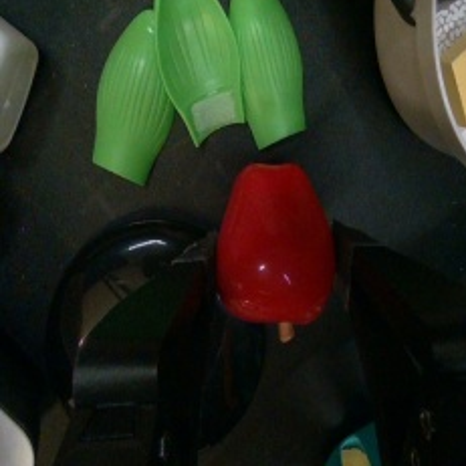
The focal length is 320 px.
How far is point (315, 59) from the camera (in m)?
0.15
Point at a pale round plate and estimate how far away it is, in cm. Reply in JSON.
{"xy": [406, 71], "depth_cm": 12.0}
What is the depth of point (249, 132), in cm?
14.9
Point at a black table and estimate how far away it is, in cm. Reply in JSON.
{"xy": [61, 202], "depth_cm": 14.6}
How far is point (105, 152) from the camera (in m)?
0.14
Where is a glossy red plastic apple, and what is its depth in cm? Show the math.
Position in the image: (275, 247)
Edge pixels: (216, 253), (333, 253)
Size in the image = 333 - 216 = 117 px
Physical size ≈ 4.5 cm
Distance = focal length * physical size / size in the image = 320 * 4.5 / 117 = 12.3 cm
